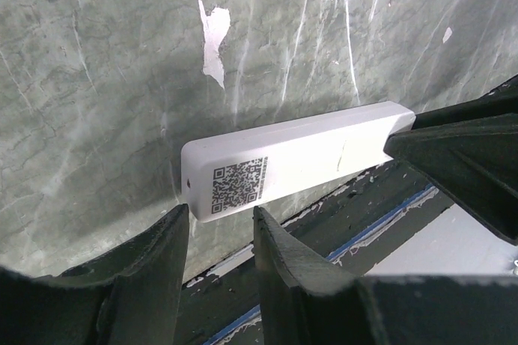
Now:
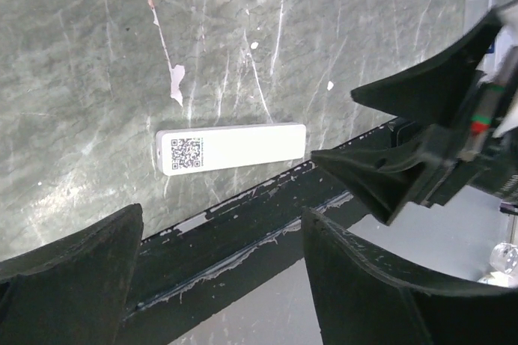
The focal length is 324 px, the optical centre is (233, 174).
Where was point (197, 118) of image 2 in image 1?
[248, 107]
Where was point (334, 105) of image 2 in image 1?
[445, 66]
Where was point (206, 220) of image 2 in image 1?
[252, 254]
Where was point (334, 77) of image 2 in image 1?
[456, 20]
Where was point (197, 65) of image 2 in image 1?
[253, 7]
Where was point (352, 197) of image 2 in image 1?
[437, 192]
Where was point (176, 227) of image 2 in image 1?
[210, 272]
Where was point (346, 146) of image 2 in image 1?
[445, 125]
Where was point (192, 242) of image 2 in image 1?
[231, 286]
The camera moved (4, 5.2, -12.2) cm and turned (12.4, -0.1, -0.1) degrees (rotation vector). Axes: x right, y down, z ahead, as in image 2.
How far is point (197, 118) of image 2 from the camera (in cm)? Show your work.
Same point in image 1: (248, 107)
Lens distortion: small
With the camera's turn undone = (248, 107) rotated by (-12.4, 0.1, 0.1) degrees = (248, 178)
Shift in y = 178 − 118 = 60 px
Pixels from centre = 178 − 174 = 4 px
Depth = (focal length × move down − pixels from centre × move ahead) ÷ shift = (324 × 5.2 − 4 × (-12.2)) ÷ 60 = (1684.8 − (-48.8)) ÷ 60 = 1733.6 ÷ 60 = 28.9 cm
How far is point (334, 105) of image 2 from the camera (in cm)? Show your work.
Same point in image 1: (445, 66)
Lens distortion: small
With the camera's turn undone = (445, 66) rotated by (-12.4, 0.1, 0.1) degrees = (436, 140)
Shift in x = 436 − 334 = 102 px
Pixels from centre = 436 − 233 = 203 px
Depth = (focal length × move right − pixels from centre × move ahead) ÷ shift = (324 × 4 − 203 × (-12.2)) ÷ 102 = (1296 − (-2476.6)) ÷ 102 = 3772.6 ÷ 102 = 37.0 cm
